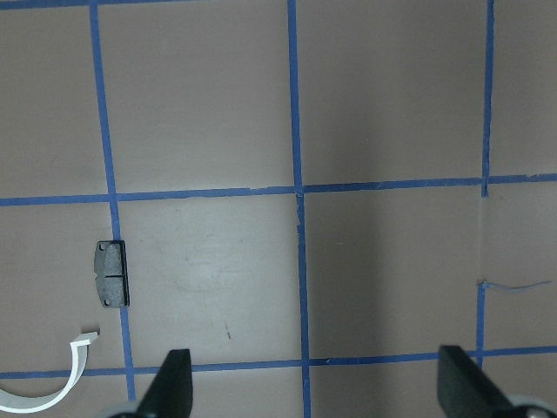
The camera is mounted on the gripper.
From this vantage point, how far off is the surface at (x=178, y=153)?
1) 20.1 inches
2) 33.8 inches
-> 1) 20.1 inches
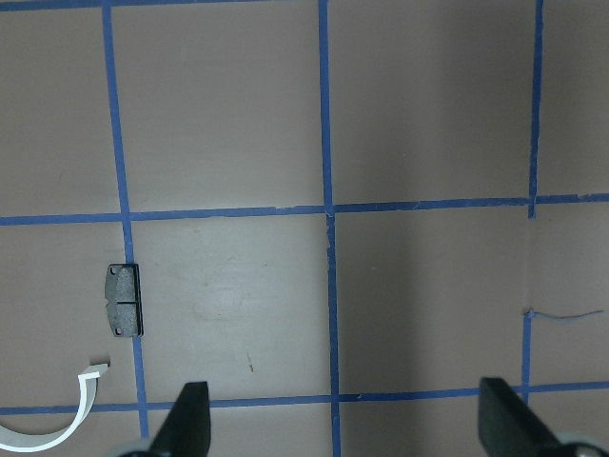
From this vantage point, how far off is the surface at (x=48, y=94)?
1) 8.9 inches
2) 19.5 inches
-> 2) 19.5 inches
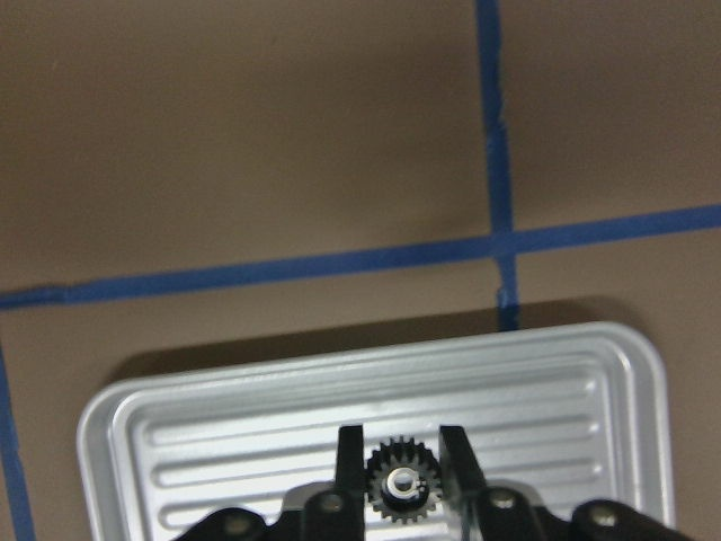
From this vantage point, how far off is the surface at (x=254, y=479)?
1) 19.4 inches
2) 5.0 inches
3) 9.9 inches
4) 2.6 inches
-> 3) 9.9 inches
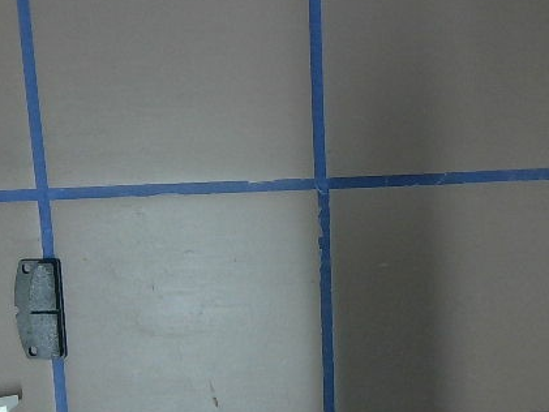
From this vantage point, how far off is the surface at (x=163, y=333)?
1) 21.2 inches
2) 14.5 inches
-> 1) 21.2 inches
